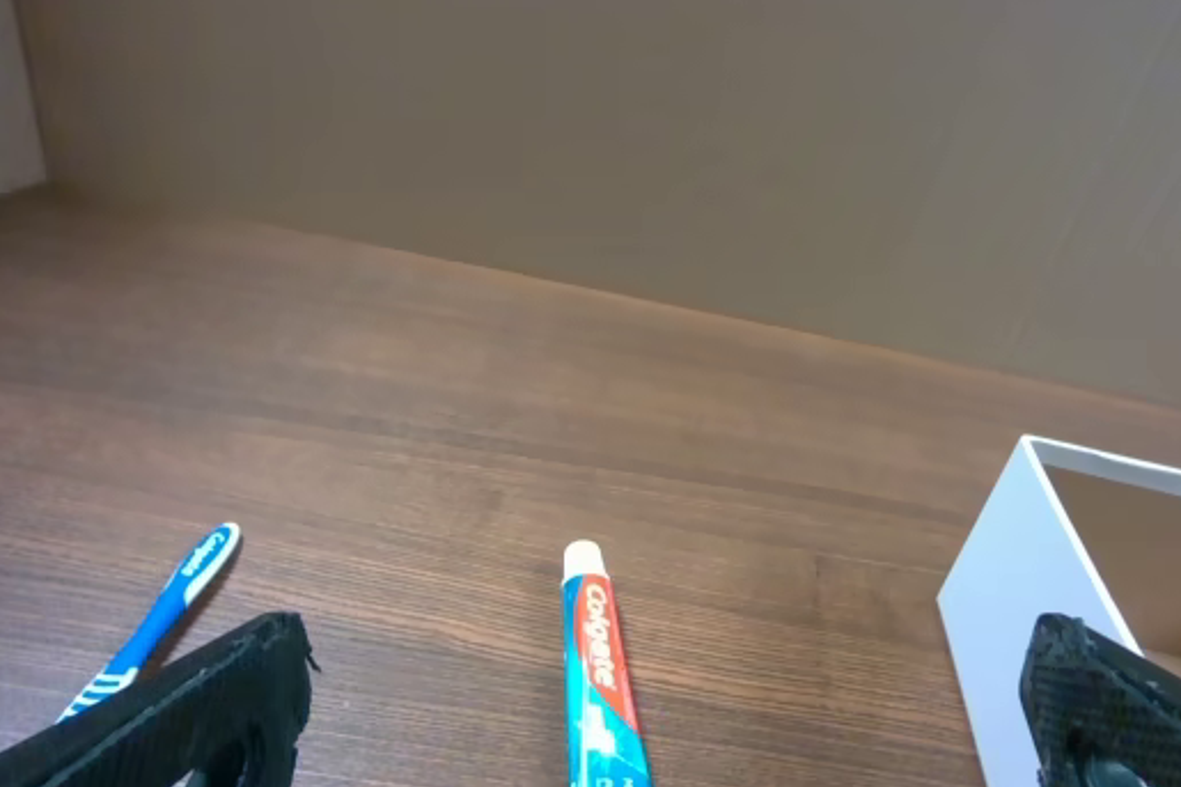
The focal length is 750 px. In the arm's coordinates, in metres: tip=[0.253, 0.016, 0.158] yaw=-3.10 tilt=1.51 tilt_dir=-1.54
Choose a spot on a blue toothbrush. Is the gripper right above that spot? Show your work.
Blue toothbrush: at (159, 616)
Where the gripper would land: below the picture
Offset right in the picture ≈ -0.158 m
Offset up in the picture ≈ 0.126 m
Picture right, in the arm's axes = (cos(yaw), sin(yaw)) = (cos(-3.10), sin(-3.10)) = (-0.999, -0.042)
Picture up, in the arm's axes = (-sin(yaw), cos(yaw)) = (0.042, -0.999)
Move = offset right × picture right + offset up × picture up = -0.158 × (-0.999, -0.042) + 0.126 × (0.042, -0.999) = (0.163, -0.119) m
Target = tip + move = (0.253, 0.016) + (0.163, -0.119) = (0.416, -0.103) m
Distance to move = √(0.163² + (-0.119)²) = 0.202 m
Lined up (within 0.02 m)? 0.202 ≥ 0.02, so no
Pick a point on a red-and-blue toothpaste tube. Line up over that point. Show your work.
Red-and-blue toothpaste tube: at (599, 684)
Where the gripper would land: below the picture
Offset right in the picture ≈ 0.004 m
Offset up in the picture ≈ 0.116 m
Picture right, in the arm's axes = (cos(yaw), sin(yaw)) = (cos(-3.10), sin(-3.10)) = (-0.999, -0.042)
Picture up, in the arm's axes = (-sin(yaw), cos(yaw)) = (0.042, -0.999)
Move = offset right × picture right + offset up × picture up = 0.004 × (-0.999, -0.042) + 0.116 × (0.042, -0.999) = (0.001, -0.116) m
Target = tip + move = (0.253, 0.016) + (0.001, -0.116) = (0.254, -0.100) m
Distance to move = √(0.001² + (-0.116)²) = 0.116 m
Lined up already (within 0.02 m)? 0.116 ≥ 0.02, so no
